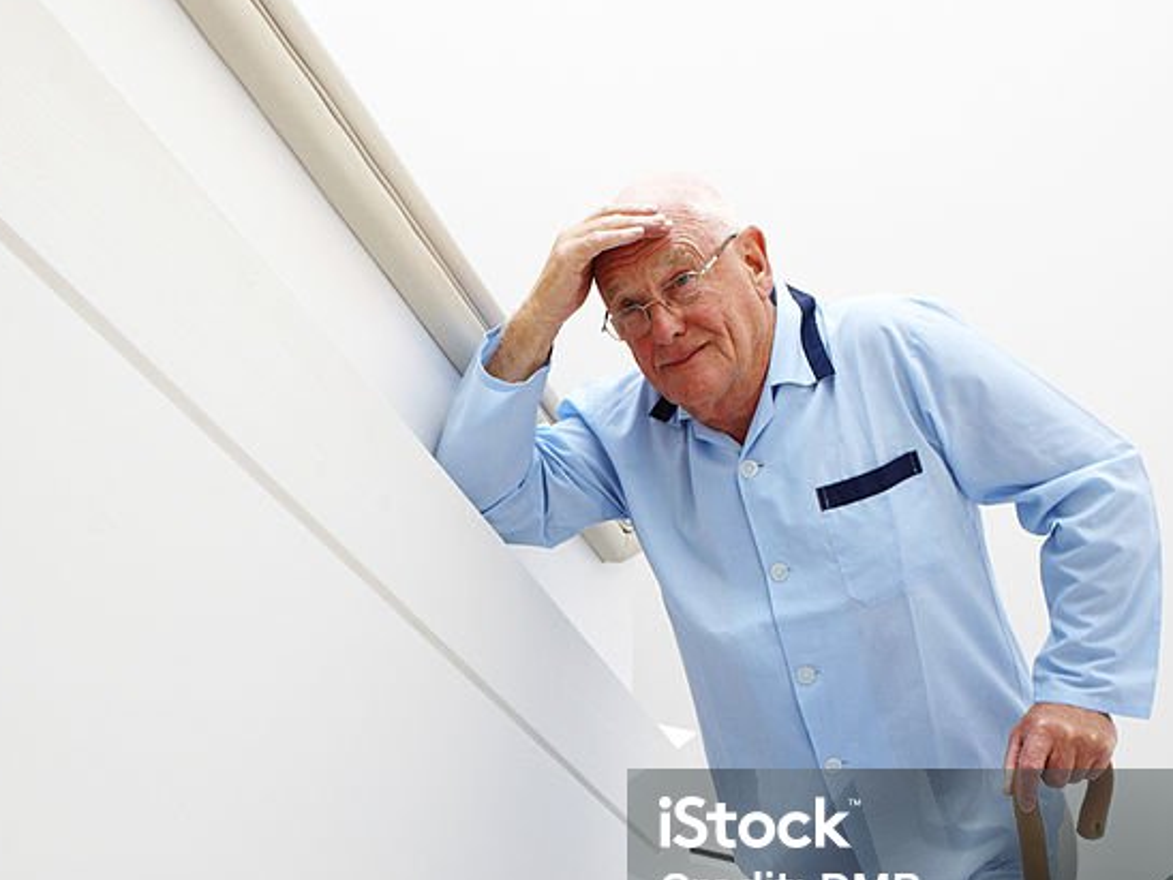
How far away from the viewer does the chest pocket at x=882, y=525 sit?
Options: 624 centimetres | 1295 centimetres | 145 centimetres | 301 centimetres
=> 145 centimetres
how wide is the chest pocket at x=882, y=525, more than 5 centimetres?
Options: Yes | No
=> Yes
Actual length of the eyeglasses at x=666, y=298, please.
Options: 13 centimetres | 24 centimetres | 7 centimetres
=> 13 centimetres
How far are the shirt collar at x=784, y=352 and the eyeglasses at x=666, y=298 from each other?
Options: 7 centimetres | 15 centimetres
=> 15 centimetres
